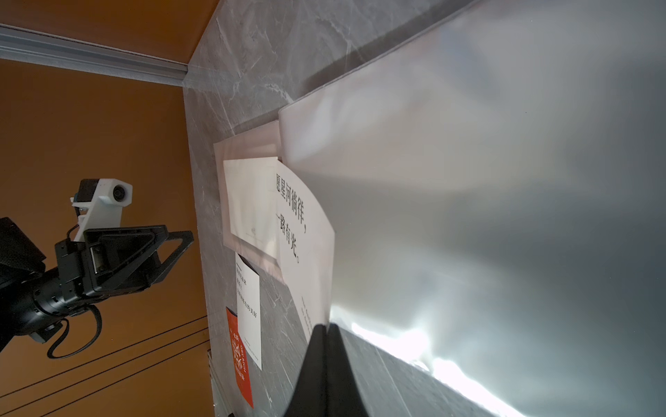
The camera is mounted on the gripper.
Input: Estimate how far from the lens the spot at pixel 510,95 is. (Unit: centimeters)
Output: 7.7 centimeters
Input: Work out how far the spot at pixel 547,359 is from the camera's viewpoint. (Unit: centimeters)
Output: 7.9 centimeters
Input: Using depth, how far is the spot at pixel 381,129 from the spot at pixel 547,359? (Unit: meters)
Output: 0.102 meters
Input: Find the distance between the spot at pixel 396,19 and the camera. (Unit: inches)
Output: 4.9 inches
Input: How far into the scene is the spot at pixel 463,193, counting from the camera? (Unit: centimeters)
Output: 9.2 centimeters
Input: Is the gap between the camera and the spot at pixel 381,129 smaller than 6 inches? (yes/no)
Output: yes
